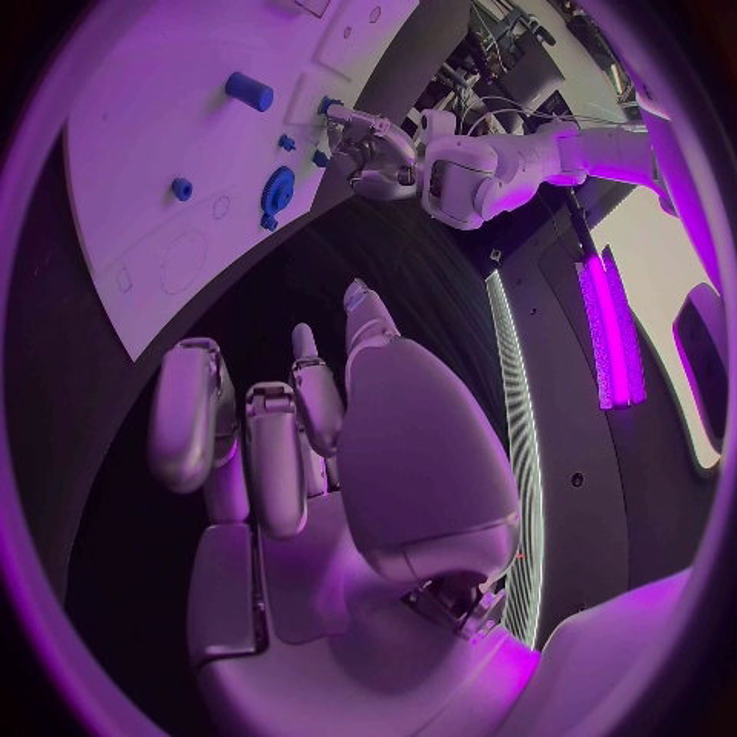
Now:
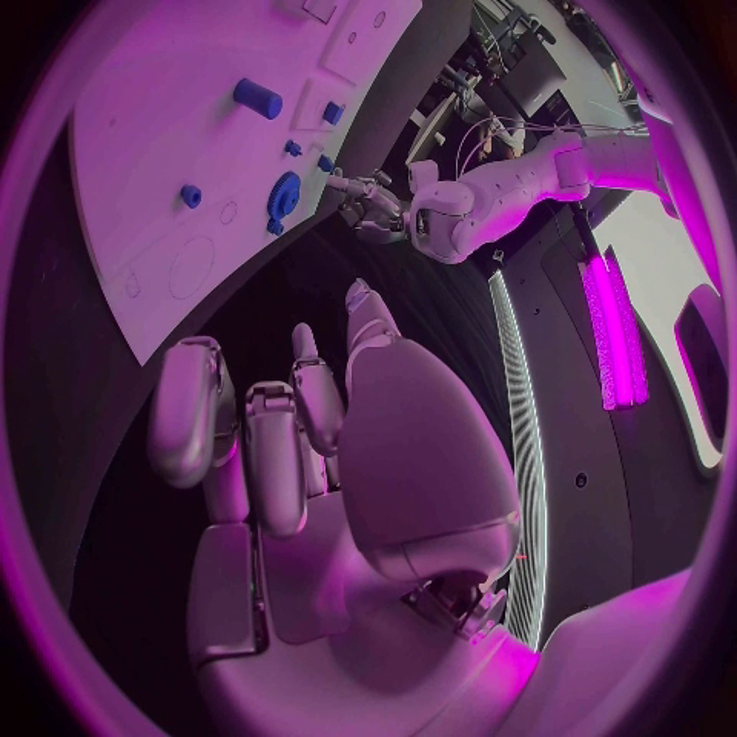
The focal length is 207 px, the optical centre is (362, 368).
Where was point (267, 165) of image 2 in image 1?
[260, 159]
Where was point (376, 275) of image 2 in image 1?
[374, 274]
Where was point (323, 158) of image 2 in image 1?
[318, 154]
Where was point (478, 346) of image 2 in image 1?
[475, 346]
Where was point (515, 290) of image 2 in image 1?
[511, 290]
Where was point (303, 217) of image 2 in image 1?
[298, 213]
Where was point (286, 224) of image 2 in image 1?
[280, 220]
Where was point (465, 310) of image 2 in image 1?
[463, 310]
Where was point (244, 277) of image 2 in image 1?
[238, 273]
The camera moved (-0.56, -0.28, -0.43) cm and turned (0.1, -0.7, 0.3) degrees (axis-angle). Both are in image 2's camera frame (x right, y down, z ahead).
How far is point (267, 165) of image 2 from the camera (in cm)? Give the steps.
Same point in image 1: (260, 159)
Lens distortion: too large to triangulate
Depth by eye ~ 17.8 cm
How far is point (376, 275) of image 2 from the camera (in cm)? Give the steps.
Same point in image 1: (374, 274)
Lens distortion: too large to triangulate
Depth by eye ~ 100.5 cm
